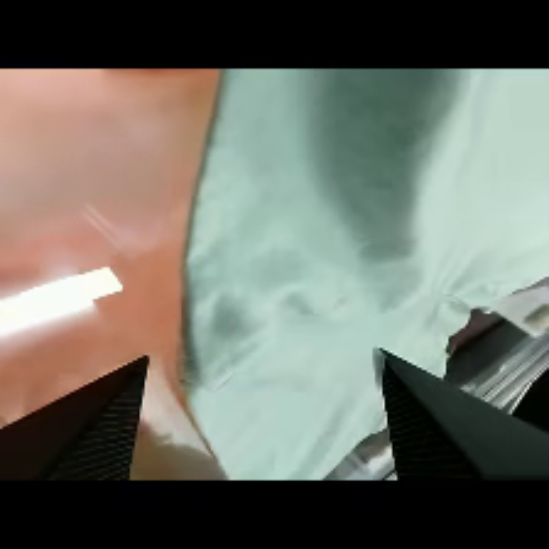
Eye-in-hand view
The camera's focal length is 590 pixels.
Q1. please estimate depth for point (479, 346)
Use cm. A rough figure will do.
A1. The estimated depth of point (479, 346) from the camera is 52 centimeters.

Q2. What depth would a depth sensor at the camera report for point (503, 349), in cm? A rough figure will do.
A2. The distance from the camera to point (503, 349) is 56 centimeters.

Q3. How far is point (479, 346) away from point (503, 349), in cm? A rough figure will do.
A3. Measured in 3D, the distance from point (479, 346) to point (503, 349) is 5 centimeters.

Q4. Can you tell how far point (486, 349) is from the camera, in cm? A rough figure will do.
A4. The camera sees point (486, 349) at a depth of 54 centimeters.

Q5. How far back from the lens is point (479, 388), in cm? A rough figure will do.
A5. The camera is separated from point (479, 388) by 55 centimeters.

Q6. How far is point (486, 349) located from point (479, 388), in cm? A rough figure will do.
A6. The actual distance between point (486, 349) and point (479, 388) is close to 4 centimeters.

